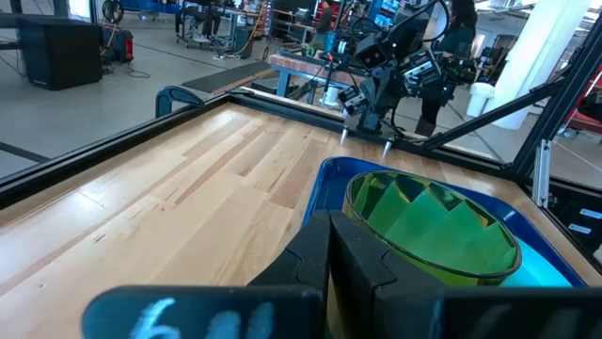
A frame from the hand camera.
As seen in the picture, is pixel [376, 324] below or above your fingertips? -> below
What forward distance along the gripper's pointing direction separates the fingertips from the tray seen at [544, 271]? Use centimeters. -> about 20.2cm
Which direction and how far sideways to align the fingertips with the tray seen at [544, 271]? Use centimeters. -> right: 27.7cm
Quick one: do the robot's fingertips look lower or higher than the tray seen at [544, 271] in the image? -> higher
